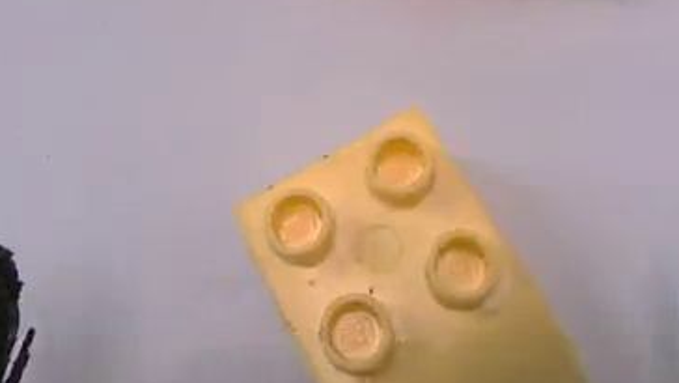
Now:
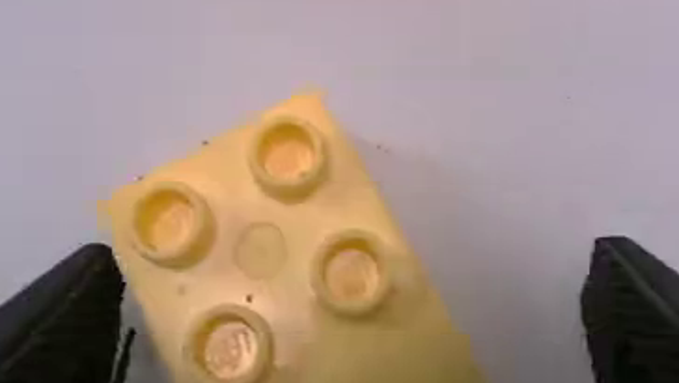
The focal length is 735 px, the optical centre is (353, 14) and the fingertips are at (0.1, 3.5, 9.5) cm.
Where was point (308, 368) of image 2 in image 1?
[427, 352]
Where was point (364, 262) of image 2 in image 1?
[472, 259]
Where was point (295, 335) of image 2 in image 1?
[414, 322]
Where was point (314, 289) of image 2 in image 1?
[428, 283]
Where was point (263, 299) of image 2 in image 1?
[384, 291]
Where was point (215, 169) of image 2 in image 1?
[337, 178]
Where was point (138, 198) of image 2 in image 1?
[274, 204]
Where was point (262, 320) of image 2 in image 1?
[384, 309]
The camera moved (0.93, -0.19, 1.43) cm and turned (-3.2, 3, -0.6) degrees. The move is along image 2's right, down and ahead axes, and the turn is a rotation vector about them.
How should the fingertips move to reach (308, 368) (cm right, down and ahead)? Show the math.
Match in image 1: (427, 352)
Lens distortion: small
Without the rotation = (427, 352) rotated by (3.2, -3, 0.6) degrees = (384, 303)
Parallax in x = 384 - 308 = 76 px
Pixels from centre = 384 - 353 = 31 px
Depth = (focal length × move right - pixels from centre × move ahead) / parallax = (735 × 0.93 - 31 × 1.43) / 76 = (683.55 - 44.33) / 76 = 639.22 / 76 = 8.4 cm
Right of the camera = (x - centre x) × depth / focal length = (308 - 353) × 8.4 / 735 = -0.5 cm
Down from the camera = (y - centre y) × depth / focal length = (368 - 14) × 8.4 / 735 = 4.0 cm
From the fingertips = (right, down, depth) - fingertips = (-0.5, 4.0, 8.4) - (0.1, 3.5, 9.5) = (-0.6, 0.5, -1.1) cm
If I closed now, would that point be between the fingertips? yes
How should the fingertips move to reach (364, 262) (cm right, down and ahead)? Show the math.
Match in image 1: (472, 259)
Lens distortion: small
Without the rotation = (472, 259) rotated by (3.2, -3, 0.6) degrees = (429, 214)
Parallax in x = 429 - 364 = 65 px
Pixels from centre = 429 - 353 = 76 px
Depth = (focal length × move right - pixels from centre × move ahead) / parallax = (735 × 0.93 - 76 × 1.43) / 65 = (683.55 - 108.68) / 65 = 574.87 / 65 = 8.8 cm
Right of the camera = (x - centre x) × depth / focal length = (364 - 353) × 8.8 / 735 = 0.1 cm
Down from the camera = (y - centre y) × depth / focal length = (262 - 14) × 8.8 / 735 = 3.0 cm
From the fingertips = (right, down, depth) - fingertips = (0.1, 3.0, 8.8) - (0.1, 3.5, 9.5) = (0.0, -0.5, -0.7) cm
If I closed now, would that point be between the fingertips? yes
